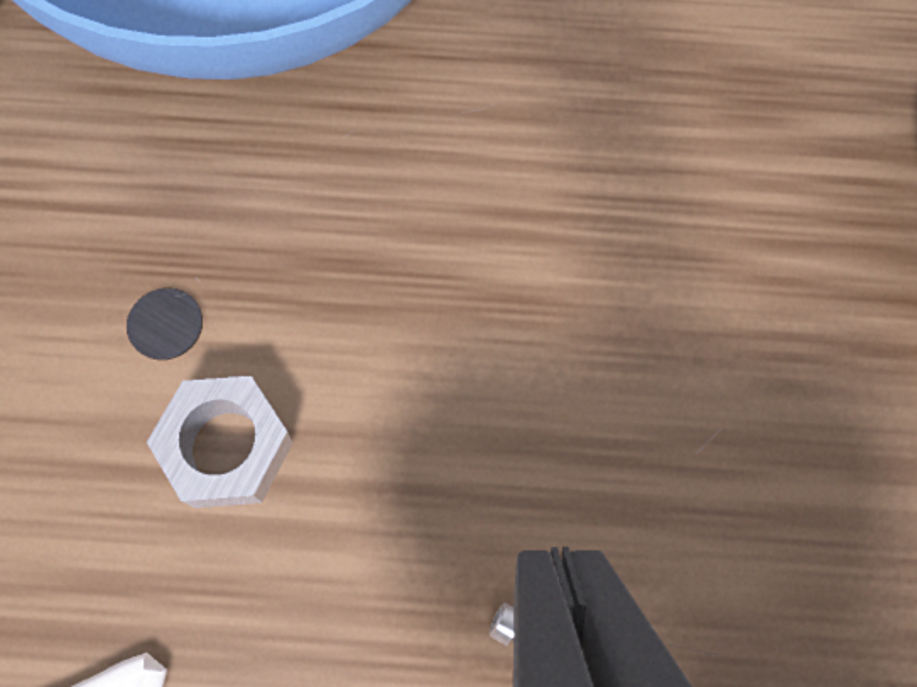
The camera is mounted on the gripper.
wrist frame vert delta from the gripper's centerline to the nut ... 0.4 cm up
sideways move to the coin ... 10.3 cm to the left
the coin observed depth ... 23.3 cm
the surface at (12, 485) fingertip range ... 15.0 cm
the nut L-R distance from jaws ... 9.0 cm to the left
